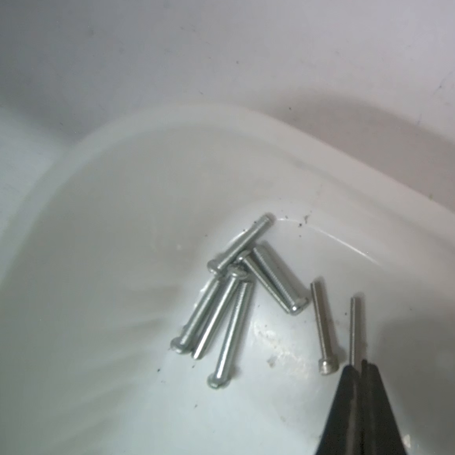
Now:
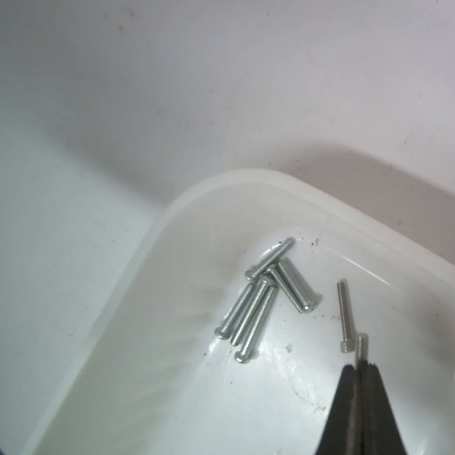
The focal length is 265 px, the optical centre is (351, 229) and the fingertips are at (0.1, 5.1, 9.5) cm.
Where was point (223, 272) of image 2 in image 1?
[178, 265]
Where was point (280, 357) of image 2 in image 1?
[260, 374]
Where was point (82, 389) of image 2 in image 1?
out of view
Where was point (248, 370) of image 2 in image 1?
[218, 391]
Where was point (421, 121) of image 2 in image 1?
out of view
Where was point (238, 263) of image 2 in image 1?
[198, 252]
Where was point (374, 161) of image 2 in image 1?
[392, 113]
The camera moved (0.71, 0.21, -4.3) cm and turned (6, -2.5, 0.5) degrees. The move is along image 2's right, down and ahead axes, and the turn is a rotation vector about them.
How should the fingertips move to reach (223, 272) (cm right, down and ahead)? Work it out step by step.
Match in image 1: (178, 265)
Lens distortion: small
Without the rotation = (178, 265) rotated by (-6, 2.5, -0.5) degrees = (191, 294)
Shift in x = 191 - 223 = -32 px
Pixels from centre = 191 - 351 = -160 px
Depth = (focal length · move right - pixels from centre · move ahead) / shift = (265 · 0.71 - (-160) · (-4.3)) / (-32) = (188.15 - 688) / (-32) = -499.85 / (-32) = 15.6 cm
Right of the camera = (x - centre x) · depth / focal length = (223 - 351) · 15.6 / 265 = -7.5 cm
Down from the camera = (y - centre y) · depth / focal length = (272 - 229) · 15.6 / 265 = 2.5 cm
Offset = (right, down, depth) - fingertips = (-7.5, 2.5, 15.6) - (0.1, 5.1, 9.5) = (-7.6, -2.6, 6.1) cm
Between the fingers? no
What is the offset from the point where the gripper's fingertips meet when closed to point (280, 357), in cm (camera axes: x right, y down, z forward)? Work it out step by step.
Match in image 1: (260, 374)
Lens distortion: small
Without the rotation = (260, 374) rotated by (-6, 2.5, -0.5) degrees = (269, 411)
Shift in y = 411 - 357 = 54 px
Pixels from centre = 411 - 229 = 182 px
Depth = (focal length · move down - pixels from centre · move ahead) / shift = (265 · 0.21 - 182 · (-4.3)) / 54 = (55.65 - (-782.6)) / 54 = 838.25 / 54 = 15.5 cm
Right of the camera ≈ -4.2 cm
Down from the camera ≈ 7.0 cm
Offset = (right, down, depth) - fingertips = (-4.2, 7.0, 15.5) - (0.1, 5.1, 9.5) = (-4.3, 1.9, 6.0) cm
Between the fingers? no
